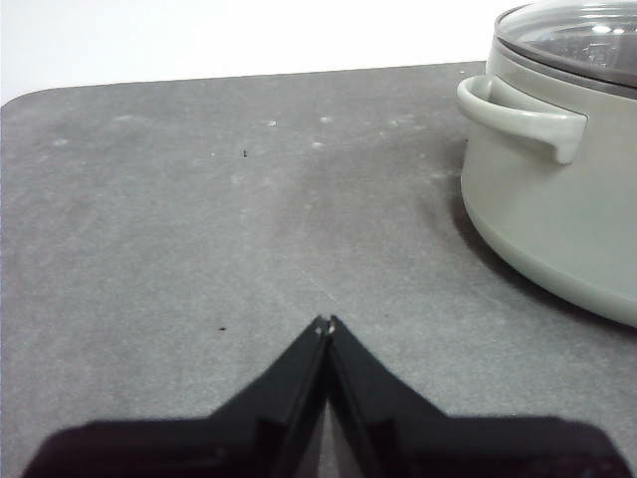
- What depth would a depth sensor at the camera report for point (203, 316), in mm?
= 282
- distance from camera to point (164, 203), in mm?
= 394
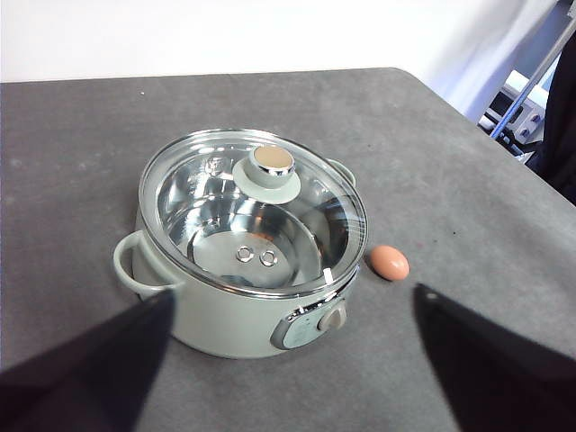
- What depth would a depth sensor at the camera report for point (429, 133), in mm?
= 939
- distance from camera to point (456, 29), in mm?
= 1203
